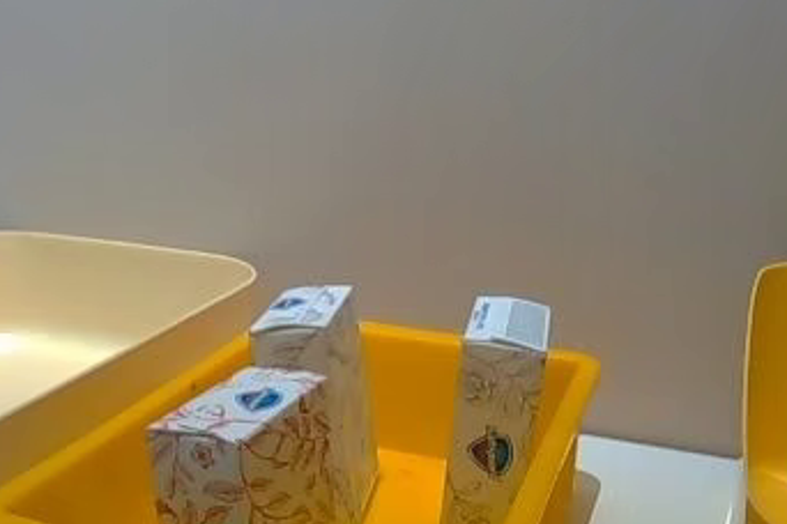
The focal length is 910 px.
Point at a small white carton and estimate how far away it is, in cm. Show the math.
Position in the image: (505, 343)
Opposite edges: (453, 416), (533, 426)
Apparent span = √((533 - 453)² + (426 - 416)²) = 81 px
Actual span ≈ 3.4 cm
Depth = focal length × actual span / apparent span = 910 × 3.4 / 81 = 38.2 cm
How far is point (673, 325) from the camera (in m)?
0.496
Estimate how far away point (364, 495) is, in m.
0.431
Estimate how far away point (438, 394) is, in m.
0.476
